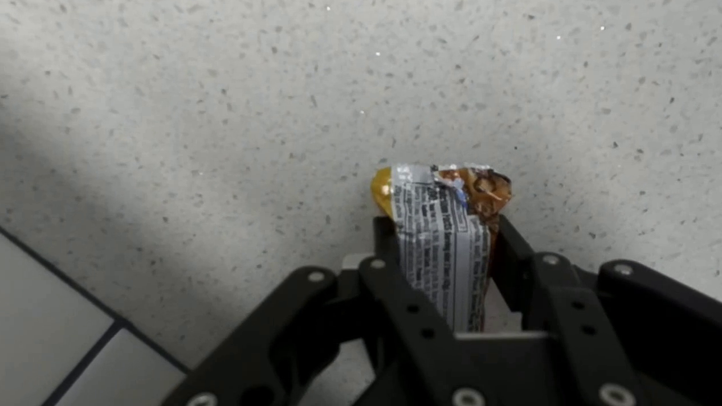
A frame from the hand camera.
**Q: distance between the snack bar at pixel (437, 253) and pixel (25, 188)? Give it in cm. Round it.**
19 centimeters

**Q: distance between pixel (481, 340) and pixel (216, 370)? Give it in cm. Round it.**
6 centimeters

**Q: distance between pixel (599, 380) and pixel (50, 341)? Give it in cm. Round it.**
22 centimeters

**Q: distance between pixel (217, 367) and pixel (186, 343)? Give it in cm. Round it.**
16 centimeters

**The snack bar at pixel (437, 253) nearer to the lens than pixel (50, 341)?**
yes

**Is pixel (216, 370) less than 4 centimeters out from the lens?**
no

